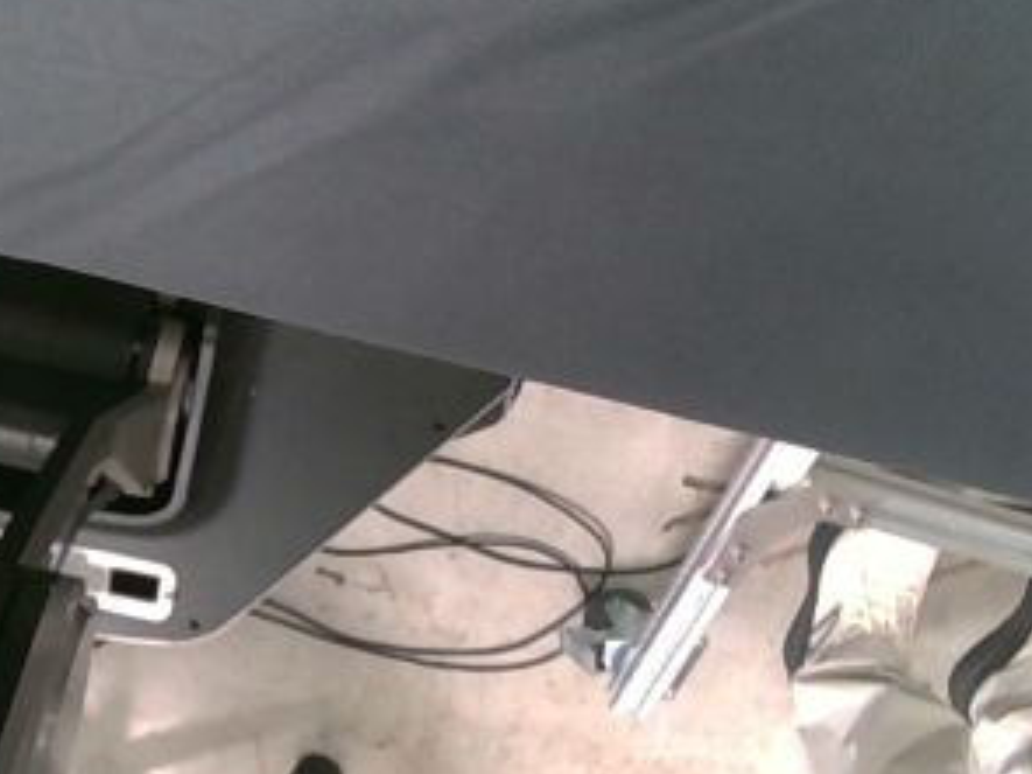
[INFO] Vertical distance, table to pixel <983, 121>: 0.000 m
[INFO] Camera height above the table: 0.220 m
